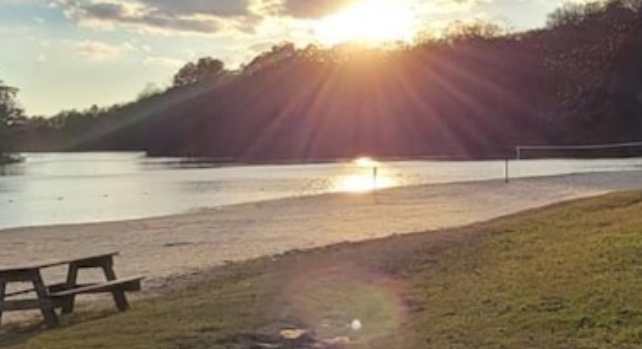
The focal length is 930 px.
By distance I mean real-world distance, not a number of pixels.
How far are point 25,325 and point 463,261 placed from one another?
5.80 meters

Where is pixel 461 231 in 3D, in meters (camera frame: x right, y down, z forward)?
(2.69, 1.08, 17.62)

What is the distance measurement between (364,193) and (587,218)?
22.3 metres

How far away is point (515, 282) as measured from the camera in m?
10.0

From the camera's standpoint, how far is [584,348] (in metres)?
6.62

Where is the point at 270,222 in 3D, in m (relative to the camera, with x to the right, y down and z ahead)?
(-1.46, 1.39, 26.92)

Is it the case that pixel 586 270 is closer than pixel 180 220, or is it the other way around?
pixel 586 270

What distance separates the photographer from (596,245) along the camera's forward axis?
1224 centimetres

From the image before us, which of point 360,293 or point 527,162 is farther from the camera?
point 527,162

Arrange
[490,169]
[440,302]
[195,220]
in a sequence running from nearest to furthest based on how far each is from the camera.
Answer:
1. [440,302]
2. [195,220]
3. [490,169]

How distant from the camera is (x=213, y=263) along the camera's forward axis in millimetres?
17429

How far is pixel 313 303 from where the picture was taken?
391 inches

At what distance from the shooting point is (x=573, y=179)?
4093cm

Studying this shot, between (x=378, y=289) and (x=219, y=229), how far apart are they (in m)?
14.9

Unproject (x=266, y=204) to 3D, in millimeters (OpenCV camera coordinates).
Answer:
(-2026, 1132, 34789)

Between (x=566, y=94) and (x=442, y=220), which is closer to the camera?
(x=566, y=94)

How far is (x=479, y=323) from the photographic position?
793cm

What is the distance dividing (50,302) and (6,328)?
0.82 meters

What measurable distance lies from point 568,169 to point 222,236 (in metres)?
36.2

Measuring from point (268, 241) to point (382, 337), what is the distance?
13428 mm

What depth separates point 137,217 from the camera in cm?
3292

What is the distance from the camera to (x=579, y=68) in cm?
937

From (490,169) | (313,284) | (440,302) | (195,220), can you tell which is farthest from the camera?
(490,169)
